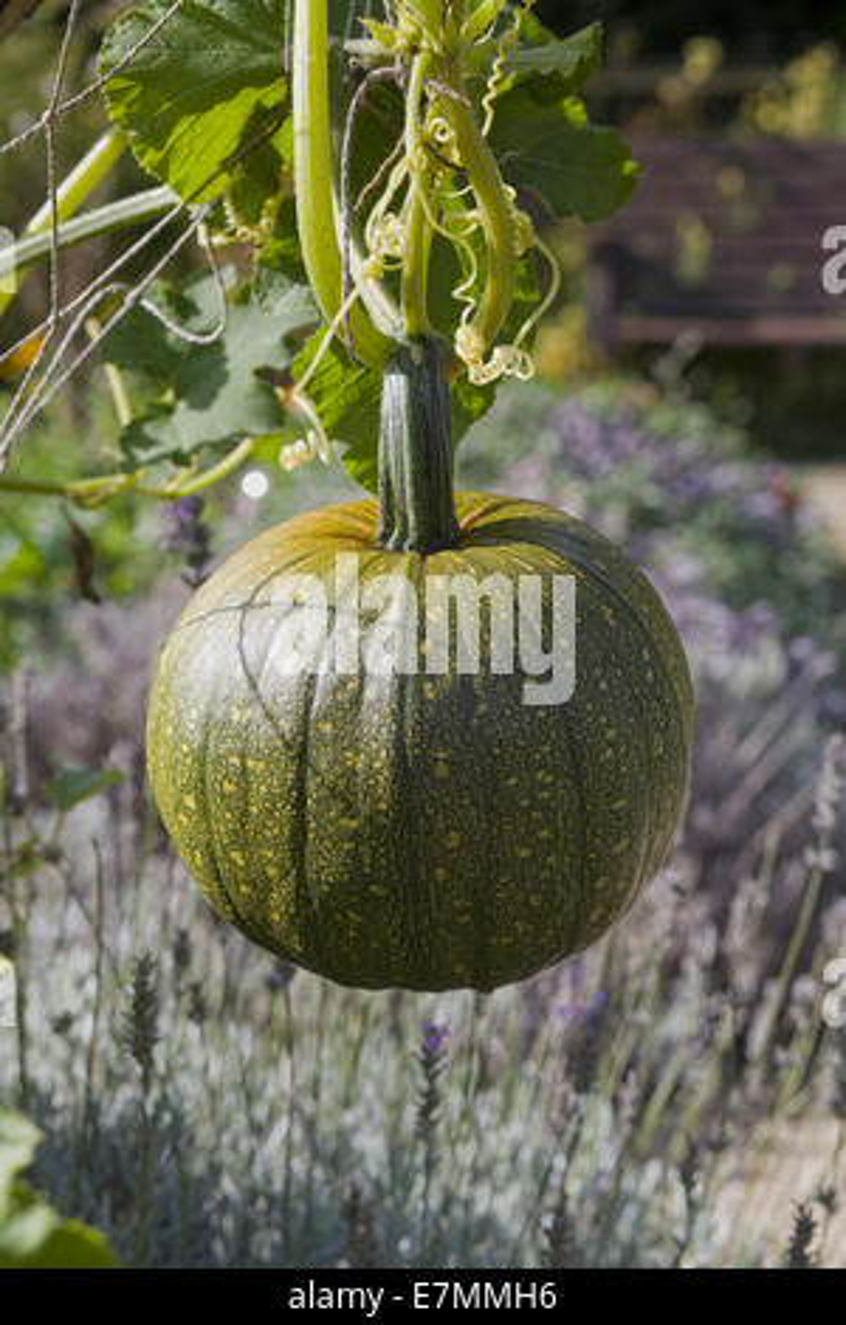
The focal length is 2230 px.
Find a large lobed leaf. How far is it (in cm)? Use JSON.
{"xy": [207, 370], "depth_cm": 116.3}
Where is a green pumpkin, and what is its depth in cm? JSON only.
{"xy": [421, 751], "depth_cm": 85.4}
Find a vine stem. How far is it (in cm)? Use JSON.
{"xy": [415, 207], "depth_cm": 83.4}
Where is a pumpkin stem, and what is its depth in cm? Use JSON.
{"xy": [415, 452], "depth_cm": 85.0}
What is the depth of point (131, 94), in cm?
92.4
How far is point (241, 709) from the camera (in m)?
0.89
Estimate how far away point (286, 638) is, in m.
0.87
